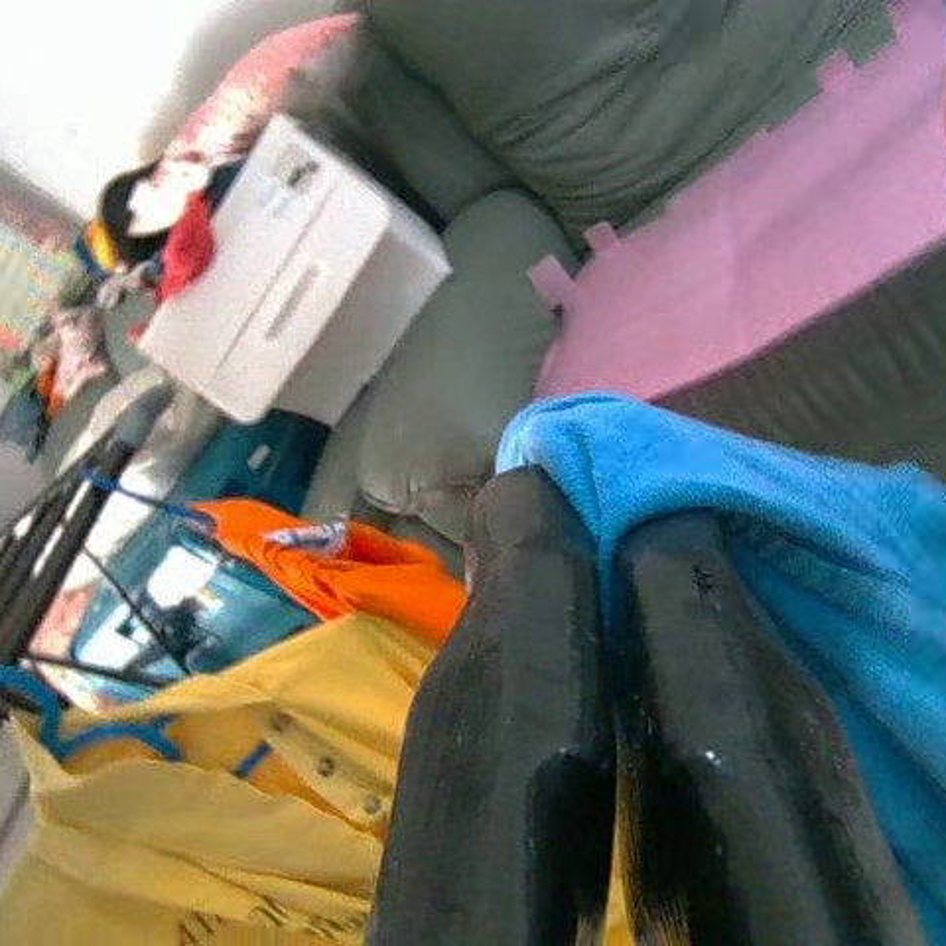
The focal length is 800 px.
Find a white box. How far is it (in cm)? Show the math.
Location: (324, 270)
Edges: (212, 401), (371, 180)
Apparent size = sqrt((371 - 212)^2 + (401 - 180)^2) = 272 px
True size: about 35.1 cm
Distance = focal length * true size / apparent size = 800 * 35.1 / 272 = 103.2 cm
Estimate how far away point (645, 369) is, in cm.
79.6
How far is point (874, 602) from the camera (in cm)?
9.9
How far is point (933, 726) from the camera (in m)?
0.097
